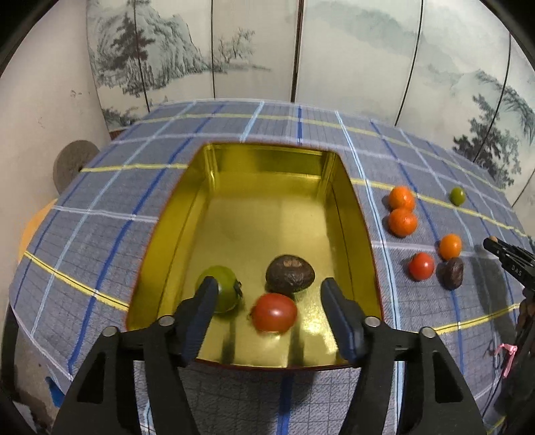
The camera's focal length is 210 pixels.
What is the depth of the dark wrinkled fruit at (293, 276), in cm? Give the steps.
Real span ≈ 3.9 cm
Edge pixels: (266, 269), (313, 282)
Span in pixels = sqrt((313 - 266)^2 + (282 - 269)^2) = 49 px
Distance = focal length * real span / span in pixels = 210 * 3.9 / 49 = 16.7 cm
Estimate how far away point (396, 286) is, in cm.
18.0
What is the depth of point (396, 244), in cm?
21.4
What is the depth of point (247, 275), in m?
0.185
